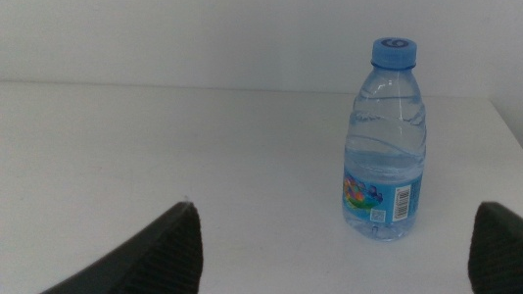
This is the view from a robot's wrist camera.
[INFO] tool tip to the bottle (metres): 0.228
